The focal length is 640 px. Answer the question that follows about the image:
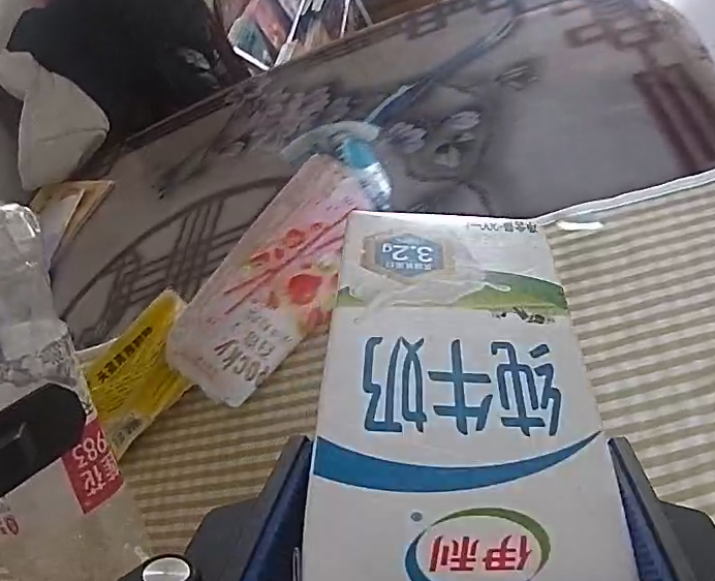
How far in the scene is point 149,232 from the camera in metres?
0.623

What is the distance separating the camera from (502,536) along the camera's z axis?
89 millimetres

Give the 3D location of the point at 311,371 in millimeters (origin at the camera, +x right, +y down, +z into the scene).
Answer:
(-29, 50, 394)

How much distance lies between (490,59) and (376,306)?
48.4 centimetres

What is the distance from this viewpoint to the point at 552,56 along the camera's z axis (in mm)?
509

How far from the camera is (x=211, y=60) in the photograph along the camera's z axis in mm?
1002

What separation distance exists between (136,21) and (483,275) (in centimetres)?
92.5

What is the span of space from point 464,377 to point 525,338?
0.016 metres

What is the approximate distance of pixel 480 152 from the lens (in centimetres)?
46.2

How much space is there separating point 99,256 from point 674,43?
59.1cm

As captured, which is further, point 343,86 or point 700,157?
point 343,86

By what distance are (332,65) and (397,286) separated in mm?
603

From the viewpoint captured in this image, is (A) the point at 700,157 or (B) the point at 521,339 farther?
(A) the point at 700,157

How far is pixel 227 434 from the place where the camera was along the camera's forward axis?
1.291 feet

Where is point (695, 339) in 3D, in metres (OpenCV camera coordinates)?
(0.168, 0.025, 0.286)

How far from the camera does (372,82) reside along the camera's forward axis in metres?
0.614

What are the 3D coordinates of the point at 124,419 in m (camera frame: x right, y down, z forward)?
(-0.164, 0.088, 0.418)

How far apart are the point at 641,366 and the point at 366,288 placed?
214 millimetres

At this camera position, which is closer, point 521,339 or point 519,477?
point 519,477

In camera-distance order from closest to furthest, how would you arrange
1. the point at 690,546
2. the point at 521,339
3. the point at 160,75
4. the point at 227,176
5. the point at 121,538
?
the point at 690,546 < the point at 521,339 < the point at 121,538 < the point at 227,176 < the point at 160,75

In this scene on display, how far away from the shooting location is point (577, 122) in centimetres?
43.7

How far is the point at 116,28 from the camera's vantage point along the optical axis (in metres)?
0.864

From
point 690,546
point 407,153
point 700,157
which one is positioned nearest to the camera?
point 690,546
